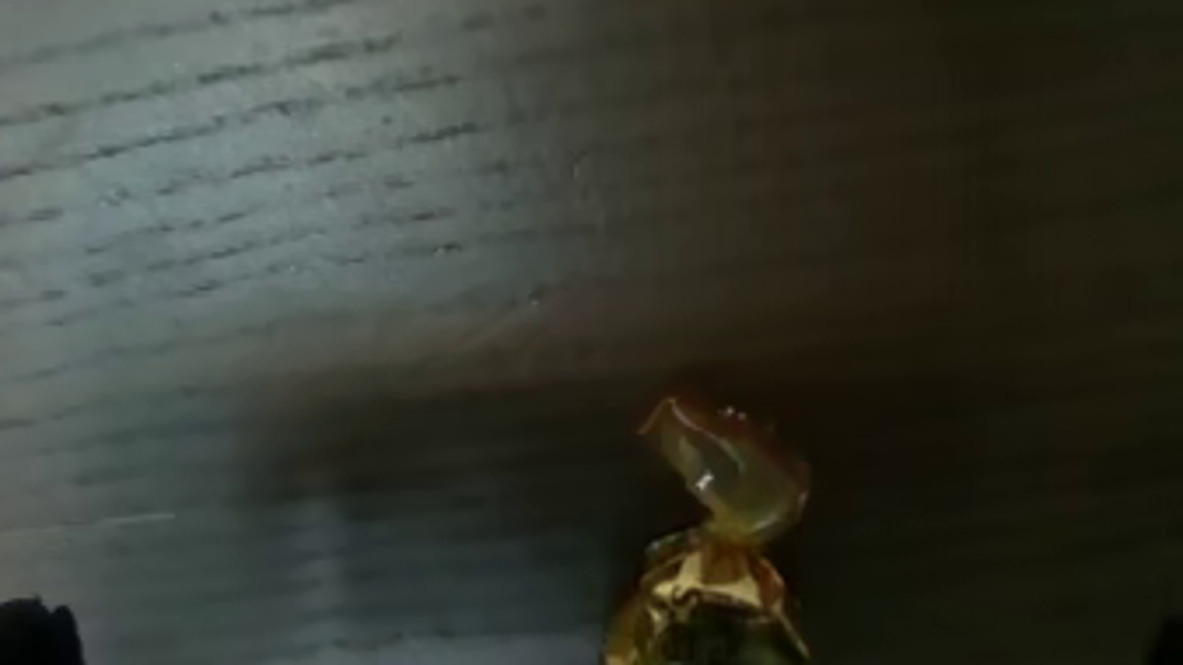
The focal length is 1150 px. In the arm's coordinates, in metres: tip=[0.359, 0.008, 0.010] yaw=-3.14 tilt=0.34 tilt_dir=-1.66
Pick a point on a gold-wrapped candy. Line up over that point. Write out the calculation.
Gold-wrapped candy: pixel (705, 638)
Going straight down, the gripper lands at: (622, 506)
Gap right in the image ≈ 0.008 m
Gap up in the image ≈ -0.008 m
Image right, in the arm's axes = (cos(yaw), sin(yaw)) = (cos(-3.14), sin(-3.14)) = (-1.000, -0.002)
Image up, in the arm's axes = (-sin(yaw), cos(yaw)) = (0.002, -1.000)
Move = gap right × image right + gap up × image up = 0.008 × (-1.000, -0.002) + (-0.008) × (0.002, -1.000) = (-0.008, 0.008) m
New position = tip + move = (0.359, 0.008) + (-0.008, 0.008) = (0.351, 0.016) m
Length of the move = √((-0.008)² + 0.008²) = 0.011 m
Already lined up (within 0.02 m)? 0.011 < 0.02, so yes
